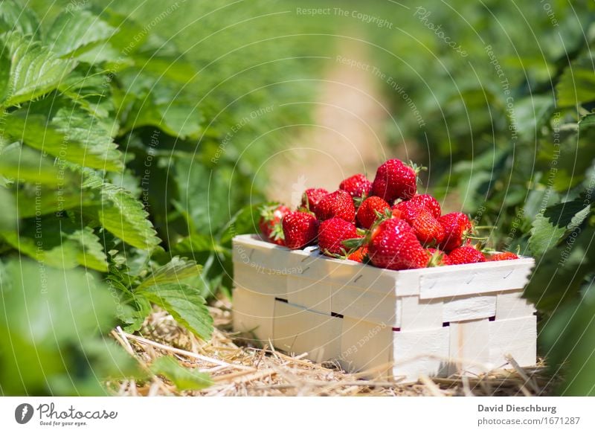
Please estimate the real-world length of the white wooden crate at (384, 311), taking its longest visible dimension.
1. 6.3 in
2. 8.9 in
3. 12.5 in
2
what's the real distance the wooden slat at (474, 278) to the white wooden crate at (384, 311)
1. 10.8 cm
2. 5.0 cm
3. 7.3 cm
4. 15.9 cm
3
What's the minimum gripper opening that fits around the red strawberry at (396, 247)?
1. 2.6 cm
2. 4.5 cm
2
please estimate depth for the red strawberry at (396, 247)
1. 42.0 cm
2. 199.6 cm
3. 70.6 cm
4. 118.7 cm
3
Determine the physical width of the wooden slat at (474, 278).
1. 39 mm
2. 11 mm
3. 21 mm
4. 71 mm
3
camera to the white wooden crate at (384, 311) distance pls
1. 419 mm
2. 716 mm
2
